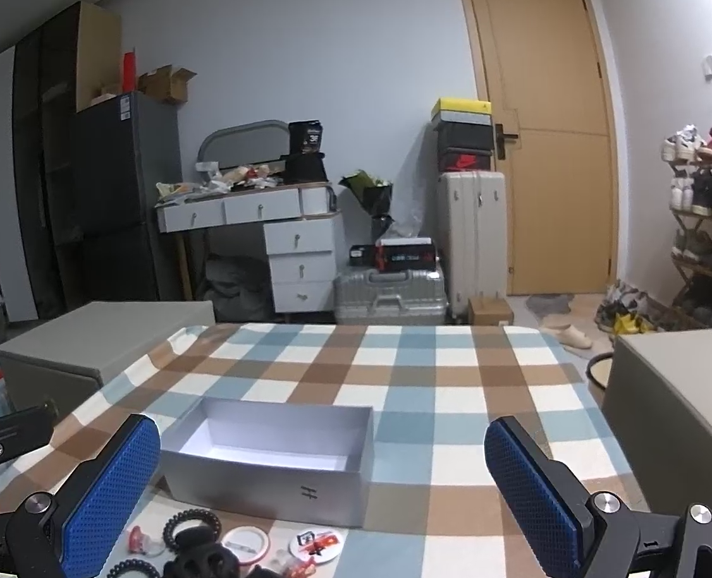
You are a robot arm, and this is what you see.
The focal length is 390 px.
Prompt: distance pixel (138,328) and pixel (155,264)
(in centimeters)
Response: 150

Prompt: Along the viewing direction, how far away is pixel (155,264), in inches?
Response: 78

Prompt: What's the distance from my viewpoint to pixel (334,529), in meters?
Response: 0.28

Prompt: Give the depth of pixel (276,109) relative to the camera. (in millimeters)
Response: 2139

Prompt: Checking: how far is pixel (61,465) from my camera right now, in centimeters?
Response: 33

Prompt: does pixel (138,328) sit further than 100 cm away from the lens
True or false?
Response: False

